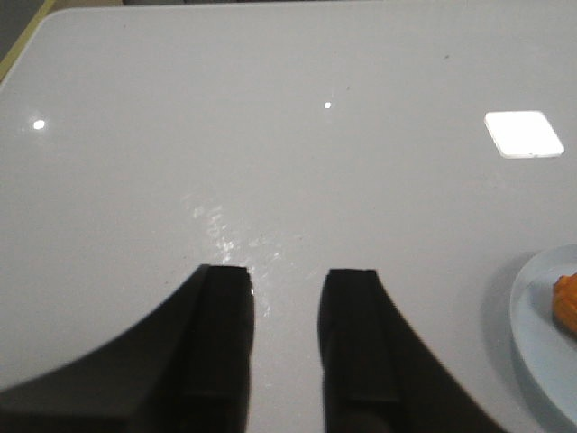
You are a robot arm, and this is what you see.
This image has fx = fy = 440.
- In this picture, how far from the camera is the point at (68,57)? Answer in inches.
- 25.9 inches or so.
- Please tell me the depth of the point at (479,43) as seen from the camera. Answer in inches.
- Depth: 26.6 inches.
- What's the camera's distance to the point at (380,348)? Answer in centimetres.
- I'd say 8.2 centimetres.
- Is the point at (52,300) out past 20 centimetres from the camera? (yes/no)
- Yes.
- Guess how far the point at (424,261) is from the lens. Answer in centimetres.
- It's 41.6 centimetres away.
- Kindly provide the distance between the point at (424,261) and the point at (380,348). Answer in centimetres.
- Just about 35.3 centimetres.
